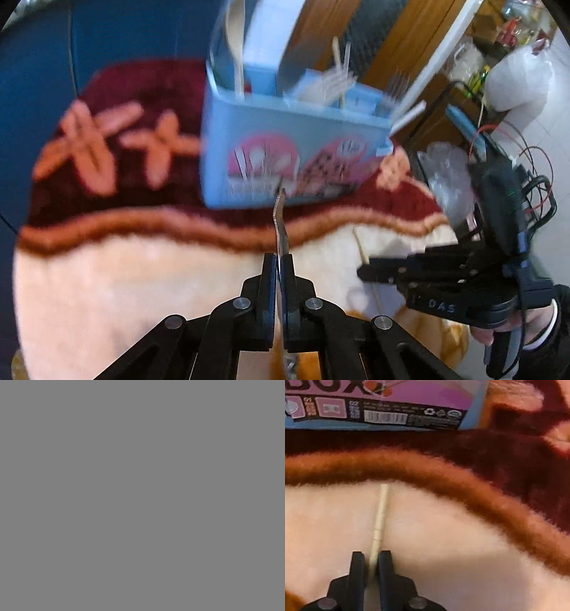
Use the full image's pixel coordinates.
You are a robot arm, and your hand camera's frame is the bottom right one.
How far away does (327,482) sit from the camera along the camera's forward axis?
136 millimetres

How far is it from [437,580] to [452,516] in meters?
0.04

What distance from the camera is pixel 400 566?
0.397ft

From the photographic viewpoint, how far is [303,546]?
0.408ft

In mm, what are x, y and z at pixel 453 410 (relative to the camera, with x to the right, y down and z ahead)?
(17, -50, 132)

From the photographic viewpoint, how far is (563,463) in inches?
5.38

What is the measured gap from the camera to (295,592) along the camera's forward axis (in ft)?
0.38

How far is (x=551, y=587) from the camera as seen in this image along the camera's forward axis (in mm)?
115

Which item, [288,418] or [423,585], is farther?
[288,418]

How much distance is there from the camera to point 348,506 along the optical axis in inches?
5.17

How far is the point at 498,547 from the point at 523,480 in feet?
0.14

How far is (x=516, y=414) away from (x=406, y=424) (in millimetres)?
90

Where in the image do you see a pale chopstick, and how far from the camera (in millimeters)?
(380, 516), 129 millimeters

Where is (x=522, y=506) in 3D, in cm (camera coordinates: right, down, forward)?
(5.6, 0.6, 13.0)

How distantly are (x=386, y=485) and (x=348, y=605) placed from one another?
74mm

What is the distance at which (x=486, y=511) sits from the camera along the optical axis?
0.13 m

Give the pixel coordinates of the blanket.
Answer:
(483, 539)

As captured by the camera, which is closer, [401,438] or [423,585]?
[423,585]
